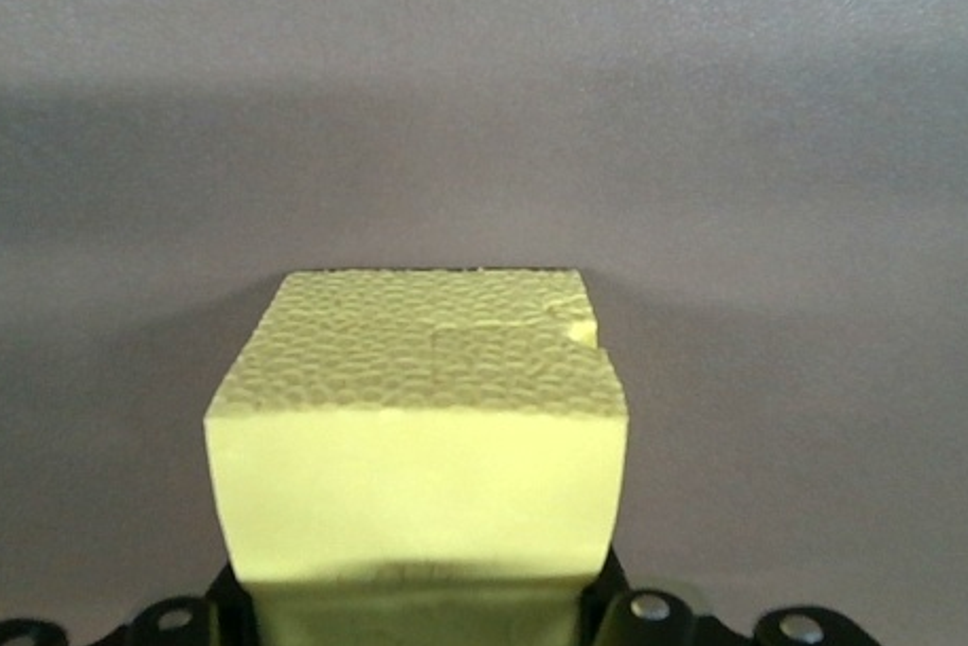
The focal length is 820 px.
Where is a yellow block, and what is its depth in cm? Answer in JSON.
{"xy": [418, 428], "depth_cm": 10.5}
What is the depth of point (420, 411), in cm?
10.5
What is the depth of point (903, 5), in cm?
16.0
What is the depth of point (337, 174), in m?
0.164
